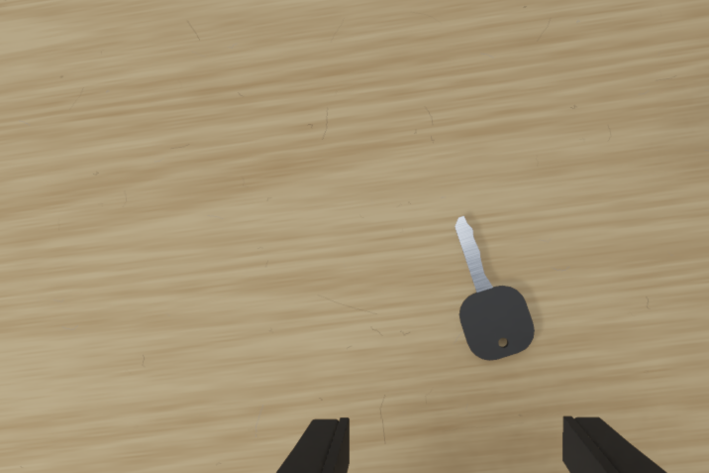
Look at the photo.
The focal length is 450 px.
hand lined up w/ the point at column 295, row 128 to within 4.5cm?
No.

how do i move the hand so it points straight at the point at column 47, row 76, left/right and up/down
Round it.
Left: 18cm and up: 11cm.

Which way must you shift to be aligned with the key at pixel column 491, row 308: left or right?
Right.

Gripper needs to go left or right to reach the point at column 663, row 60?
Right.

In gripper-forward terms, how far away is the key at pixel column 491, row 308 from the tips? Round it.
9cm.

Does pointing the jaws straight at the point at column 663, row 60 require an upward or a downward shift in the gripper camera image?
Up.

